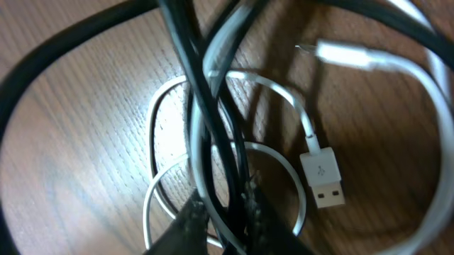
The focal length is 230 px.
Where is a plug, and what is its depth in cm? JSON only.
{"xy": [320, 167], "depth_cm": 10.0}
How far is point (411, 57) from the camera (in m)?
0.082
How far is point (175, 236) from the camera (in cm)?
6.3
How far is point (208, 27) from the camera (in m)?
0.104
